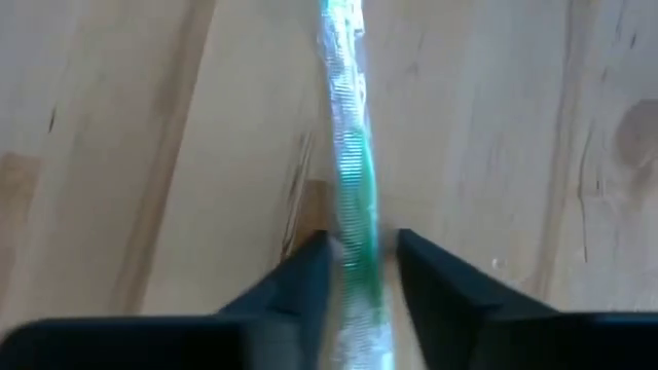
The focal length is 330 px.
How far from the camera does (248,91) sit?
0.271 feet

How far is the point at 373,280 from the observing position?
8.9cm

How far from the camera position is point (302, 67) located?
8.1cm

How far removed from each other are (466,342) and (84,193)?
0.299 feet

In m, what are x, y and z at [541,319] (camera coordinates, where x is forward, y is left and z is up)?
(0.043, -0.027, -0.017)

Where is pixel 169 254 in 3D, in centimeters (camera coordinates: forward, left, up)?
(8.1, 4.1, -1.7)

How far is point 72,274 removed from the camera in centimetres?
8.0

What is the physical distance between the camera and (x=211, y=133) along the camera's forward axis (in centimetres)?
8.2

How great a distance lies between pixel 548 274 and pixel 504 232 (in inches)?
0.69

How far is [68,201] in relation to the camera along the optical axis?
0.079 metres

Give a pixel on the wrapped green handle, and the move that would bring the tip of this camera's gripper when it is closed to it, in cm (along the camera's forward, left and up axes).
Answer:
(357, 247), offset (-2.1, 0.5, 0.2)

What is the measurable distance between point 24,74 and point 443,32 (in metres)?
0.103

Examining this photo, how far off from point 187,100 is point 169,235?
3.4cm

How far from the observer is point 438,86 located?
0.087 meters

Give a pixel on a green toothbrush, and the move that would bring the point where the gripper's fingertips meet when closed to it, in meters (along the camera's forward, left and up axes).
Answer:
(353, 175), offset (-0.024, 0.006, 0.021)

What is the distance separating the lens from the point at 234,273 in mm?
83
